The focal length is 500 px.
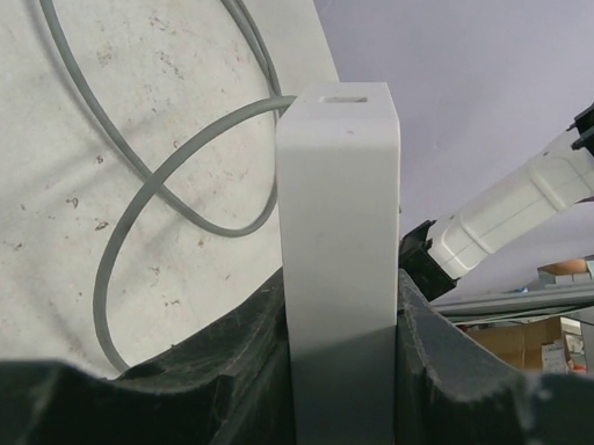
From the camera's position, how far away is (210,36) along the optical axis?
48.5cm

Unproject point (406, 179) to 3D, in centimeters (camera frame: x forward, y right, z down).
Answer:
(85.8, 19.2, -7.6)

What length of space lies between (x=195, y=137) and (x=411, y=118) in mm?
488

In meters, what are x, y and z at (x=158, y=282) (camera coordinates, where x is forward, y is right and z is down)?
(0.380, -0.099, 0.043)

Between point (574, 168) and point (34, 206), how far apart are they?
42.1 centimetres

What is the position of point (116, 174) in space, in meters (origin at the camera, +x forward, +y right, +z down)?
(0.362, -0.122, -0.033)

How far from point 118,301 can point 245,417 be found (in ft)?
0.97

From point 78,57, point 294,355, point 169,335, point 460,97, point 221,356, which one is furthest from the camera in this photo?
point 460,97

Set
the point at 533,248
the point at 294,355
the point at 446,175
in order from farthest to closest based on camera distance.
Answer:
the point at 533,248 → the point at 446,175 → the point at 294,355

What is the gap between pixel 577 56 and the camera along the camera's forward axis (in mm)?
670

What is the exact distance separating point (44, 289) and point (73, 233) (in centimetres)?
3.9

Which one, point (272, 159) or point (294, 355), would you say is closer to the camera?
point (294, 355)

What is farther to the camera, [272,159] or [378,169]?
[272,159]

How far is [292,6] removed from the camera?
65.3 cm

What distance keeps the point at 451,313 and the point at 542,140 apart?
37.5 centimetres

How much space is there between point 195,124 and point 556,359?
0.72 metres

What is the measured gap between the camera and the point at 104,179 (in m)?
0.35

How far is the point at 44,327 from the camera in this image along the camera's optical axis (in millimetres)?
300

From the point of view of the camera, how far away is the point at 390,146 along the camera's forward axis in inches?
3.39

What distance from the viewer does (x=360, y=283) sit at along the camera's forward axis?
0.10 m

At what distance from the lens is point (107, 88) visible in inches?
14.48

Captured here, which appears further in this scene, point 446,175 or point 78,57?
point 446,175

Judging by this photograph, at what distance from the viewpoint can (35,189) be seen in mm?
309
